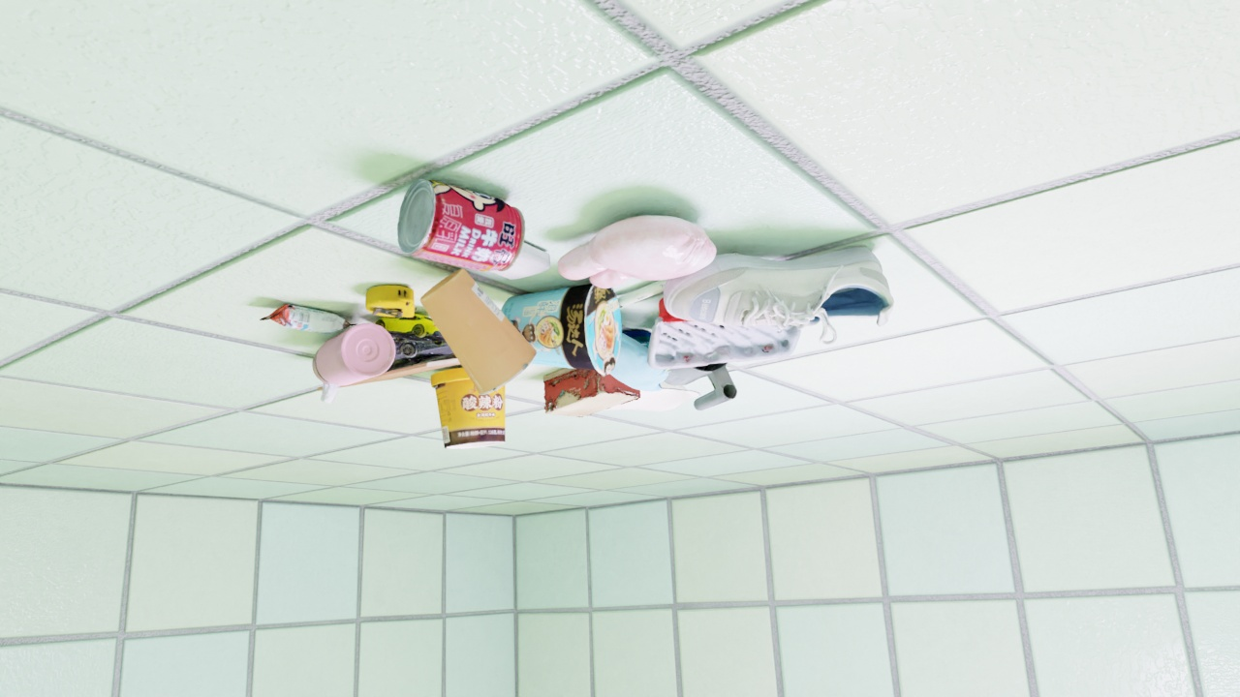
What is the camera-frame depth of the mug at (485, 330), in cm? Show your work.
Opposite edges: (441, 280), (514, 378)
Real size parallel to the image plane ≈ 13.1 cm
Apparent size = √((514 − 441)² + (378 − 280)²) = 122 px
Focal length ≈ 890 px
Distance from the camera = focal length × real size ÷ apparent size = 890 × 13.1 ÷ 122 = 95.6 cm
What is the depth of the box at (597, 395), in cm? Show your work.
Opposite edges: (544, 391), (640, 394)
Real size parallel to the image plane ≈ 15.1 cm
Apparent size = √((640 − 544)² + (394 − 391)²) = 96 px
Distance from the camera = focal length × real size ÷ apparent size = 890 × 15.1 ÷ 96 = 140.0 cm
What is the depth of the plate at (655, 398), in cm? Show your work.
Opposite edges: (612, 407), (697, 394)
Real size parallel to the image plane ≈ 14.8 cm
Apparent size = √((697 − 612)² + (407 − 394)²) = 86 px
Distance from the camera = focal length × real size ÷ apparent size = 890 × 14.8 ÷ 86 = 153.2 cm
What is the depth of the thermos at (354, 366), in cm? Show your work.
Opposite edges: (316, 375), (391, 335)
Real size parallel to the image plane ≈ 10.9 cm
Apparent size = √((391 − 316)² + (375 − 335)²) = 85 px
Distance from the camera = focal length × real size ÷ apparent size = 890 × 10.9 ÷ 85 = 114.1 cm
